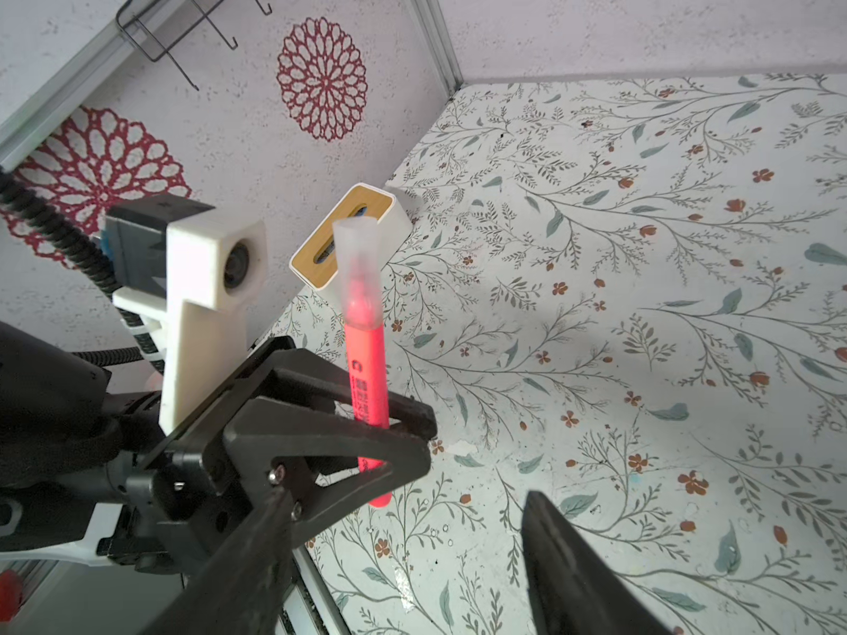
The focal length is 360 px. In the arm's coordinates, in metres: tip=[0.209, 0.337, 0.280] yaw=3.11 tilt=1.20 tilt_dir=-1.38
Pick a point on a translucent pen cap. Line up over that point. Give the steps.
Translucent pen cap: pixel (355, 232)
Spot straight below the gripper: (572, 572)
Offset right in the picture ≈ 0.002 m
Offset up in the picture ≈ 0.071 m
Picture right, in the arm's axes = (cos(yaw), sin(yaw)) = (cos(3.11), sin(3.11)) = (-1.000, 0.032)
Picture up, in the arm's axes = (-sin(yaw), cos(yaw)) = (-0.032, -1.000)
Move = offset right · picture right + offset up · picture up = 0.002 · (-1.000, 0.032) + 0.071 · (-0.032, -1.000) = (-0.004, -0.071) m
Goal = tip + move = (0.209, 0.337) + (-0.004, -0.071) = (0.205, 0.266) m
Length of the move = √((-0.004)² + (-0.071)²) = 0.071 m
Lined up before the move (within 0.02 m)? 0.071 ≥ 0.02, so no
